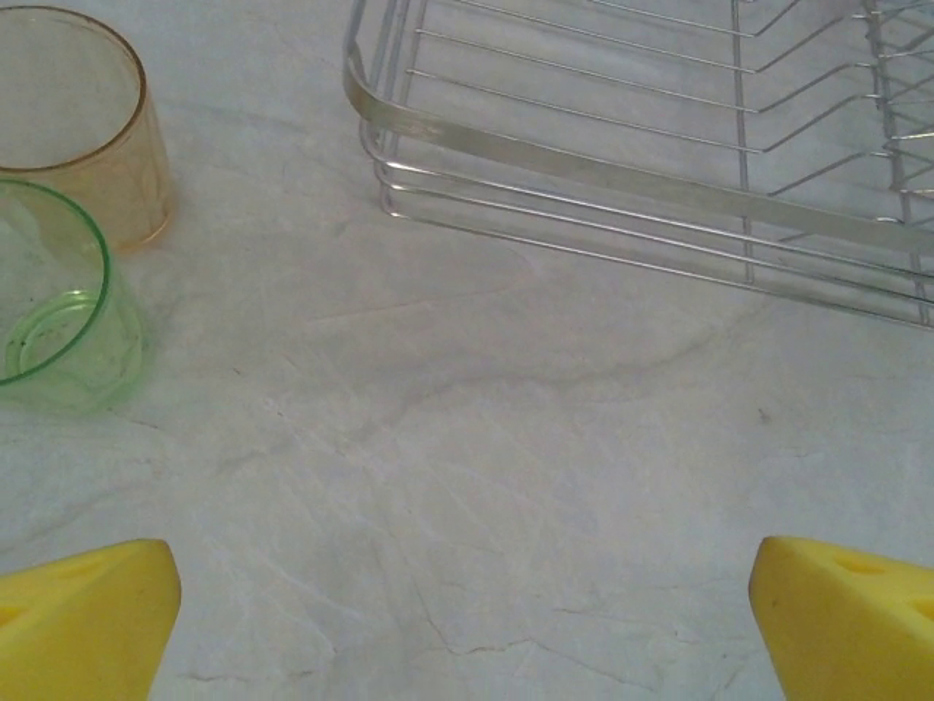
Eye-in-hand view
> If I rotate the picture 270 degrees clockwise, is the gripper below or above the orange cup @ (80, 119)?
above
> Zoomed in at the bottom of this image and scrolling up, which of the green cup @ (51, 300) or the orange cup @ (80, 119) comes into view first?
the green cup
